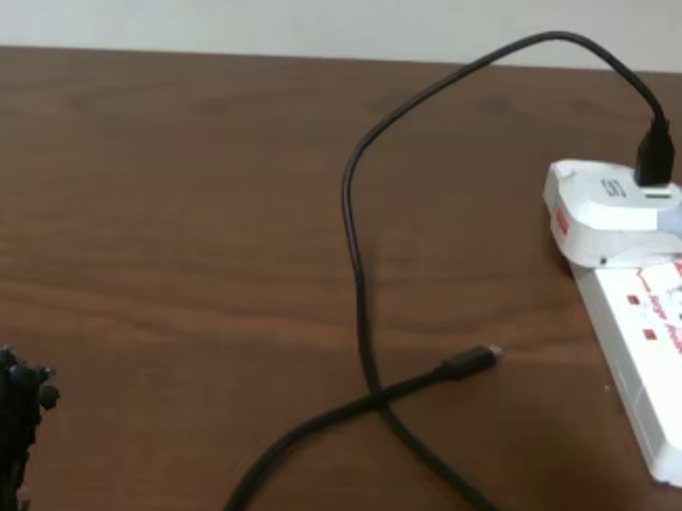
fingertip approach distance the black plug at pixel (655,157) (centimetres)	23.5
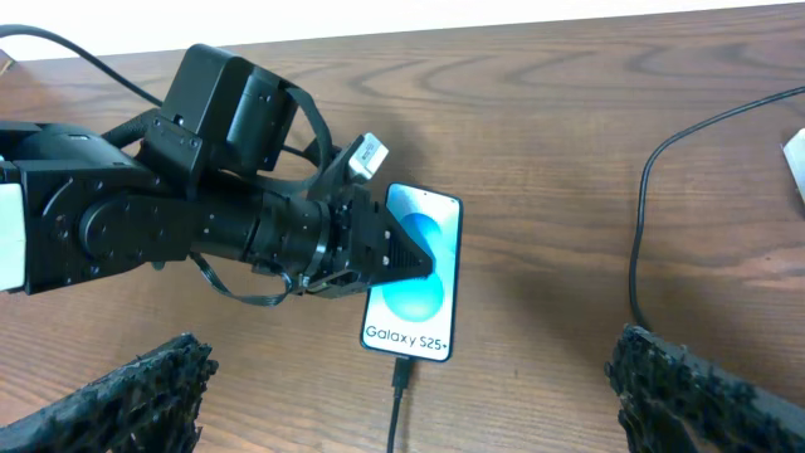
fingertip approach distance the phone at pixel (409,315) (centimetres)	20.9
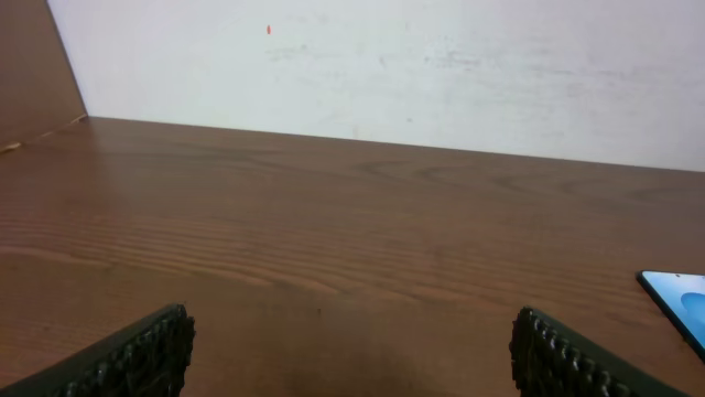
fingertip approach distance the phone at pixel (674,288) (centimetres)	19.8
